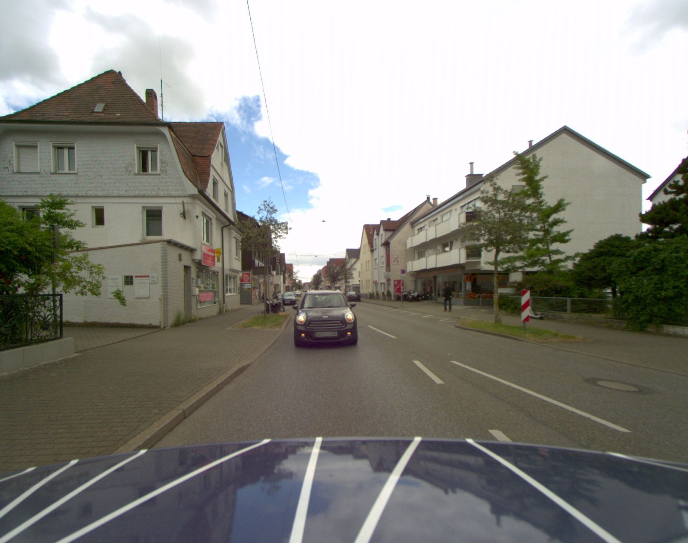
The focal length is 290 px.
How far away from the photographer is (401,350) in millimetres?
7828

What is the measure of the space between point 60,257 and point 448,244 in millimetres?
28865

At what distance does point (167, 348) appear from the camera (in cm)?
780

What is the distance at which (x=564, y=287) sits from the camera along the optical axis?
1529 cm

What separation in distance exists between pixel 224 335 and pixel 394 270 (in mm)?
28043

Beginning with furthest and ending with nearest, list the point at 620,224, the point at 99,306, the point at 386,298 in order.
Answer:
the point at 386,298
the point at 620,224
the point at 99,306

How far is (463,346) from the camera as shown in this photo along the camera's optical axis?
858 centimetres

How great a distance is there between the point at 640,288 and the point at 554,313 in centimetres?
360

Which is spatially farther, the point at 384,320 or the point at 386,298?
the point at 386,298

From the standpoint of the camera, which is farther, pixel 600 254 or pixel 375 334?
pixel 600 254

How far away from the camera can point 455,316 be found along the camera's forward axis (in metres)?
17.2

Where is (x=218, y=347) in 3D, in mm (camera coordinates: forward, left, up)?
(8195, 3714, -2250)

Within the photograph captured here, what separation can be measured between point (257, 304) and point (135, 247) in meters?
19.6

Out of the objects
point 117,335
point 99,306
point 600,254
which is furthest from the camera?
point 600,254

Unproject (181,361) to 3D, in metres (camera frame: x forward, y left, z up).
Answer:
(6.51, 3.90, -2.13)

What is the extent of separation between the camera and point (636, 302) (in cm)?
1003

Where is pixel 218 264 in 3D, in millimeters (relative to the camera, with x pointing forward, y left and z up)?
(17760, 7910, 418)

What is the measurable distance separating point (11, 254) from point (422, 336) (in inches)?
422

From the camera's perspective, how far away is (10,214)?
5.84 metres

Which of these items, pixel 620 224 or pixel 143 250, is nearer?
pixel 143 250

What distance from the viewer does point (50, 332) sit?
603cm

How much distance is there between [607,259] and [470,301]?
47.0 feet

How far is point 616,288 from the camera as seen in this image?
423 inches
